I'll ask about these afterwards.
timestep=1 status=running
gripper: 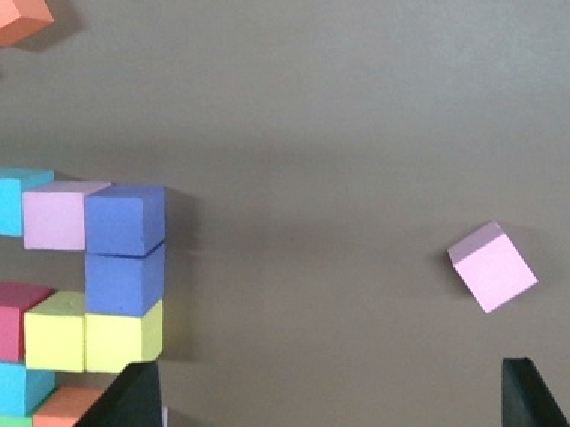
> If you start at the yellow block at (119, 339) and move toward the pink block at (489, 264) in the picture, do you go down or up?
up
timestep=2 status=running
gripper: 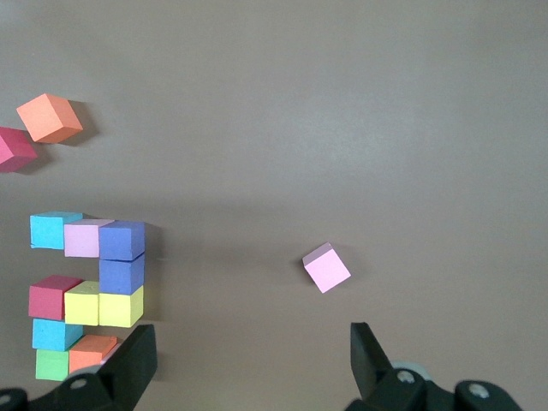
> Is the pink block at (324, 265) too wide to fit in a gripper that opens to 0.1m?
no
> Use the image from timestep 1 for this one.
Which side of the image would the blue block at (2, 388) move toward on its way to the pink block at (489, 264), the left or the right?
right
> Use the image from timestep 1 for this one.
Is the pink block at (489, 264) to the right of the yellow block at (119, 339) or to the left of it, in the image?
right
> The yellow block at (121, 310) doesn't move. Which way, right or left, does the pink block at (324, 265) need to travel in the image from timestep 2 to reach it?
left
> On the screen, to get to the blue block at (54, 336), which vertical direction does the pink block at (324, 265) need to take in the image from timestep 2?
down
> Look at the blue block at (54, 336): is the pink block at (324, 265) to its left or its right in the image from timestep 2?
right
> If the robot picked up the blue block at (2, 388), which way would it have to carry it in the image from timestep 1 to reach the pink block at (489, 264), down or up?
up
